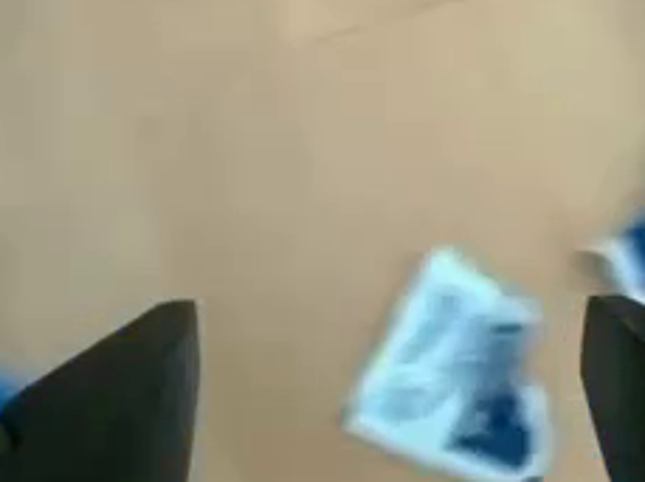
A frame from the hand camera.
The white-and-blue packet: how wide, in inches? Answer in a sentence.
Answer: The real-world width of the white-and-blue packet is close to 1.7 in.
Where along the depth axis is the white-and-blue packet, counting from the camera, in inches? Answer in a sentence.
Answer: The camera depth at the white-and-blue packet is 8.4 in.
